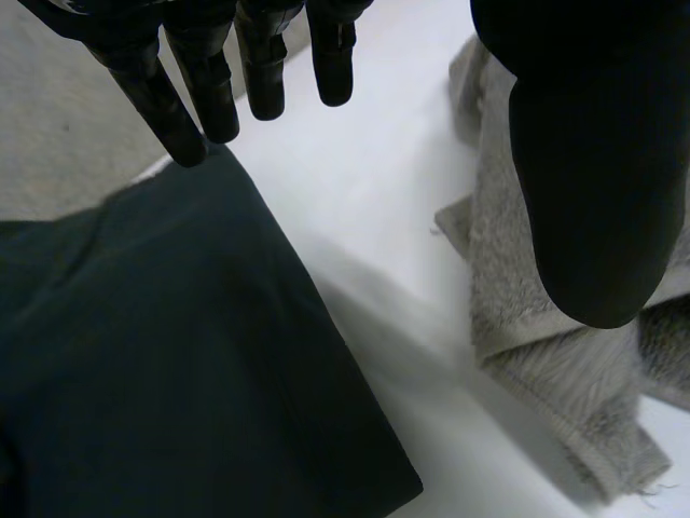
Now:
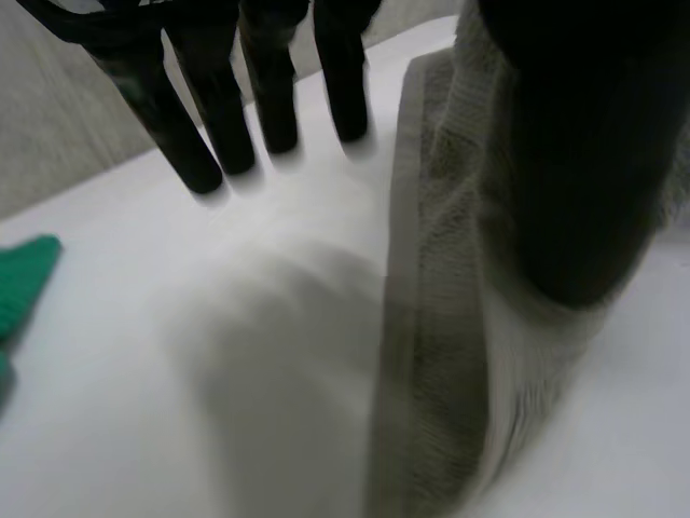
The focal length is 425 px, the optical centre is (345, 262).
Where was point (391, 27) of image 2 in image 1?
out of view
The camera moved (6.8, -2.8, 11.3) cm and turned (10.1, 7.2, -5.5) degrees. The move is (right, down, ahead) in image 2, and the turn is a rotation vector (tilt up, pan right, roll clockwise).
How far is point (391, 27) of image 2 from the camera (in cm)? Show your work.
In image 1: out of view, so can't triangulate
Depth ≈ 76.9 cm
